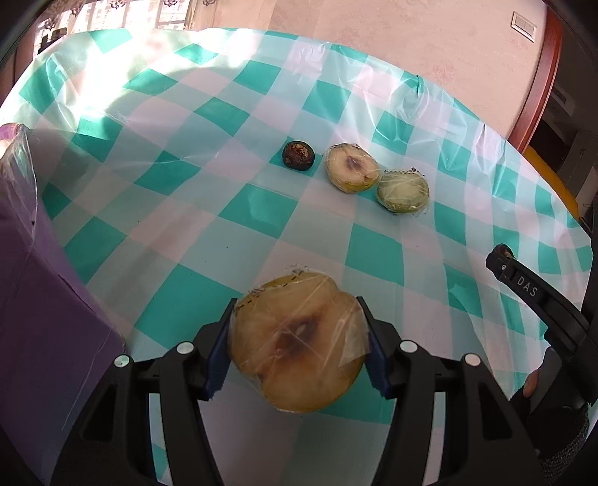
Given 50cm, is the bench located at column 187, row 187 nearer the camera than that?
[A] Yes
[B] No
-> [A]
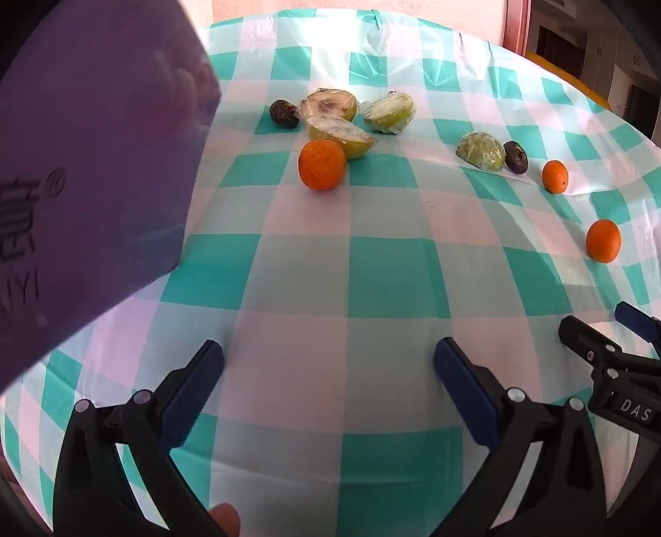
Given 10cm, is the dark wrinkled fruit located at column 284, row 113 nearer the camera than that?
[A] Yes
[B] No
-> [B]
